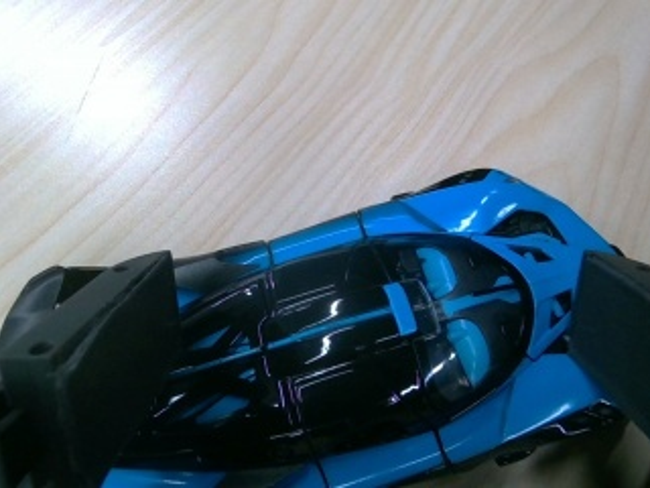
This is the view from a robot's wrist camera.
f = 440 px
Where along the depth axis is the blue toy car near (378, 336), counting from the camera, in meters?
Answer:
0.082 m
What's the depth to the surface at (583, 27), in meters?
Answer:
0.170 m
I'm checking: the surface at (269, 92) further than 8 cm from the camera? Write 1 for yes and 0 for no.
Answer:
1
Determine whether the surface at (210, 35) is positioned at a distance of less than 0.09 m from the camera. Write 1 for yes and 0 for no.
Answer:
0
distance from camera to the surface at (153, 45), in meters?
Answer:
0.184 m
